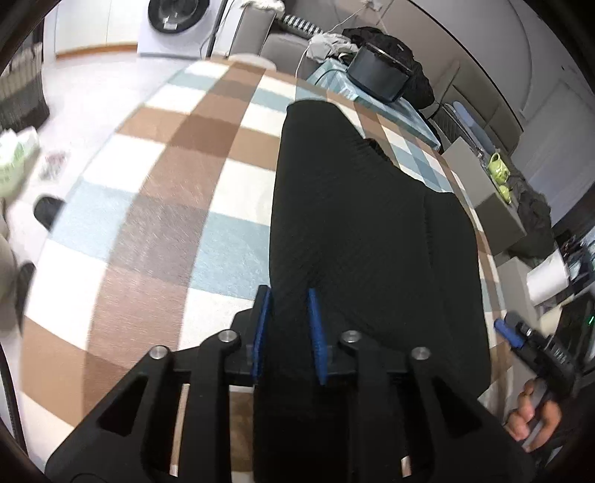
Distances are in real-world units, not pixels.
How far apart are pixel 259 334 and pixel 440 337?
0.181m

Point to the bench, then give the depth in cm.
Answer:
(167, 208), 17.0 cm

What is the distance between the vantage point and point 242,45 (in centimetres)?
119.6

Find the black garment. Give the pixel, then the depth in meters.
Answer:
[356, 223], 0.199 meters

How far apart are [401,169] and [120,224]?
41.3 cm

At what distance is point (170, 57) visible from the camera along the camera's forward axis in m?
1.349

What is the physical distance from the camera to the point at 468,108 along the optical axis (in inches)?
70.76

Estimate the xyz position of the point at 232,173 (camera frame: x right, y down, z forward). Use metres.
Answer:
(-0.055, -0.058, 0.214)

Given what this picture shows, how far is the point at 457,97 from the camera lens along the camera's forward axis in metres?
1.772

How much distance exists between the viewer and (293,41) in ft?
3.774

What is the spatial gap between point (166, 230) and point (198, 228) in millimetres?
26

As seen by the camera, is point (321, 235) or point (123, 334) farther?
point (321, 235)

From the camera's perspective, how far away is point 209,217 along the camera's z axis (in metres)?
0.181

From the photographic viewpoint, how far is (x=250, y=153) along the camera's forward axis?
9.33 inches

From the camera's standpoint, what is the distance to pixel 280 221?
176 millimetres

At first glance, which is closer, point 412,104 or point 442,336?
point 442,336

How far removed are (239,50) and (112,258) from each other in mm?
1750

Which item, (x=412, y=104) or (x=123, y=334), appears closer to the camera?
(x=123, y=334)

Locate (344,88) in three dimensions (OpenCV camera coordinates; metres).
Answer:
(0.237, -0.632, 0.840)
